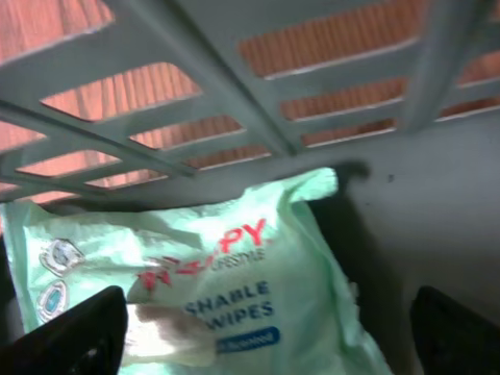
vertical aim offset for the grey plastic lattice basket at (242,94), gripper frame: up: 6cm
depth reading for the grey plastic lattice basket at (242,94): 6cm
